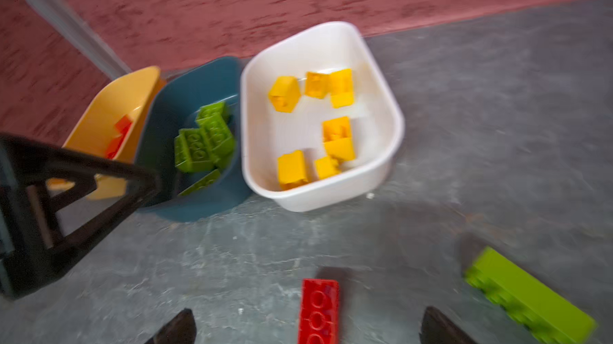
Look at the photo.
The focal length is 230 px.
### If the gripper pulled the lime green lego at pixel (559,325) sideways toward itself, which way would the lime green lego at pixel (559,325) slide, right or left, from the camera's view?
left

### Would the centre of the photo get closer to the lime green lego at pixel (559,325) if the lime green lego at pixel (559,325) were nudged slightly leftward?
yes

